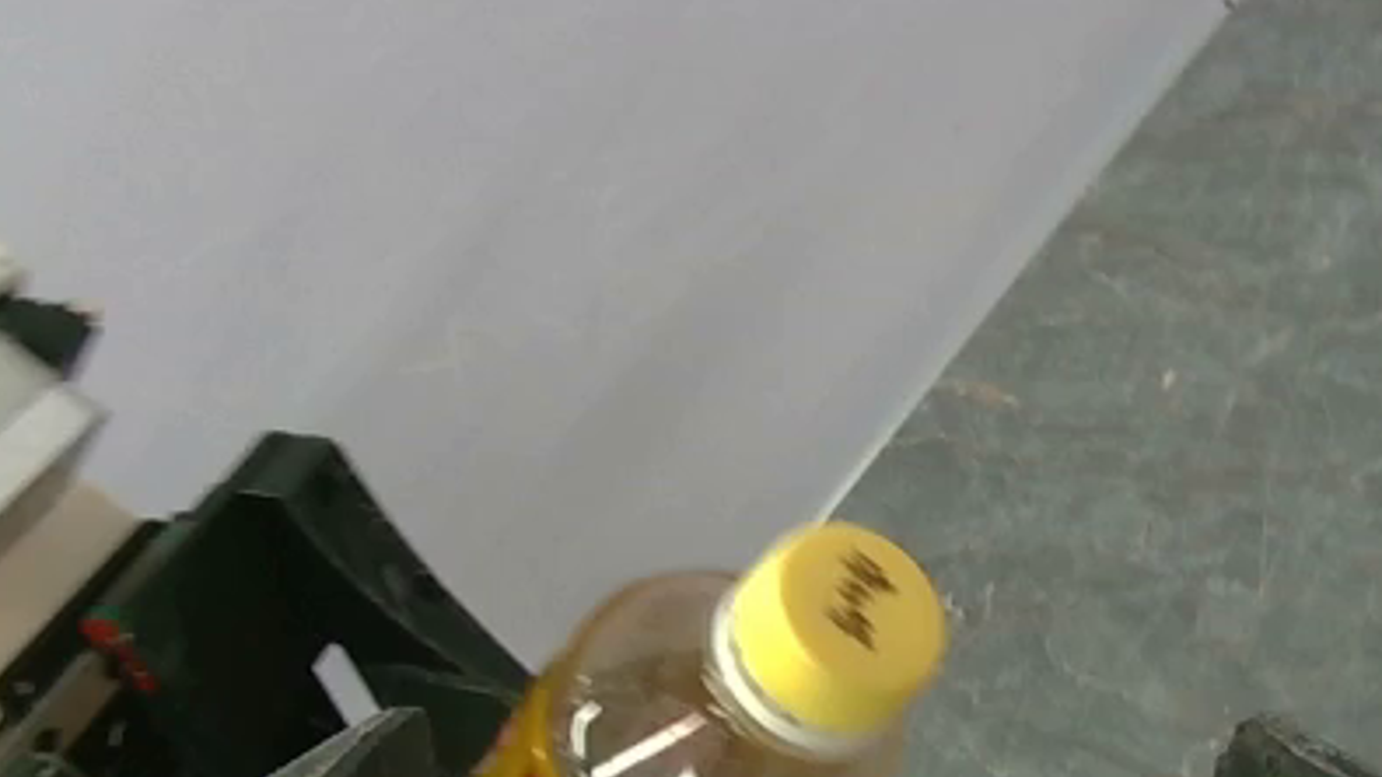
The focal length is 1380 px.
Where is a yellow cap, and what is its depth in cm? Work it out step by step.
Position in the image: (834, 628)
Edges: (765, 702), (911, 556)
Size in pixels = sqrt((911 - 765)^2 + (702 - 556)^2) = 206 px
Actual size: about 3.2 cm
Depth = focal length * actual size / size in pixels = 1380 * 3.2 / 206 = 21.4 cm
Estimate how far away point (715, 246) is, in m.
0.759
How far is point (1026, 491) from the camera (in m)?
0.674
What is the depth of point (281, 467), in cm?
28.8
